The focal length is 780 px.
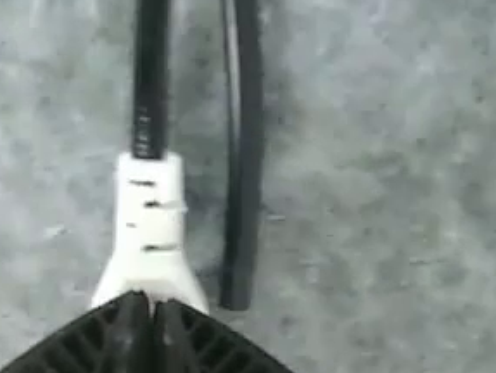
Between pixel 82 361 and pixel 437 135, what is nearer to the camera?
pixel 82 361

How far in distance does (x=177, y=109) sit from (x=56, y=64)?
2.1 cm

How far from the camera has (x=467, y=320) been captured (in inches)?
5.62

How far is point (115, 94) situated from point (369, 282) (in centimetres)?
5.4

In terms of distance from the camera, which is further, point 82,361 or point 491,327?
point 491,327

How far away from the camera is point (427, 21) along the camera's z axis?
0.127 m

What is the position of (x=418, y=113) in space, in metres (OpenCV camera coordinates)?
(0.028, -0.012, 0.131)

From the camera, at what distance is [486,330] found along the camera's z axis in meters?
0.144

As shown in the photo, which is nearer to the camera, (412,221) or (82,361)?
(82,361)

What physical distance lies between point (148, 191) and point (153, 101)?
1.5 cm

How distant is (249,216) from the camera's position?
5.12 inches

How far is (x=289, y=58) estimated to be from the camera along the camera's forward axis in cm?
12.5

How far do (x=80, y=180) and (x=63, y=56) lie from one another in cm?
2.0

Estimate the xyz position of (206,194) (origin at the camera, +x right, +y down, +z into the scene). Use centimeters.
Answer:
(-0.7, 0.1, 13.2)

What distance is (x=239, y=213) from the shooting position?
13.0 centimetres

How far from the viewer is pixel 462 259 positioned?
5.49 inches

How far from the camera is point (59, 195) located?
12.7cm

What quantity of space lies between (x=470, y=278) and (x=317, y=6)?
55 mm

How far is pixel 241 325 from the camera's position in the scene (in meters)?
0.136

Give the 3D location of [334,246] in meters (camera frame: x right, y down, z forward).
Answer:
(0.015, 0.010, 0.134)
